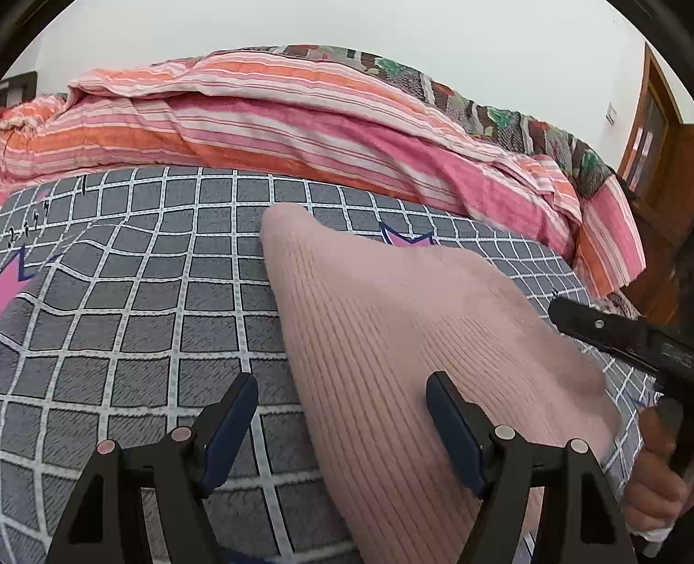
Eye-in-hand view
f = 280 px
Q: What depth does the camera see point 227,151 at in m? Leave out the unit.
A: 0.34
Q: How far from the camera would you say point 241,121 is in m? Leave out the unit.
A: 0.33
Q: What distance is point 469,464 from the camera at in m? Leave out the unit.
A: 0.07
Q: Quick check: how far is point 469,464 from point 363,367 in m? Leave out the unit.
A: 0.07
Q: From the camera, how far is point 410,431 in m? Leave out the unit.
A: 0.10
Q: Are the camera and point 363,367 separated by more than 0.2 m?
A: No
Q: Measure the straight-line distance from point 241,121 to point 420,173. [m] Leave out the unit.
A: 0.27
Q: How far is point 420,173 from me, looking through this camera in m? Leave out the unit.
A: 0.41
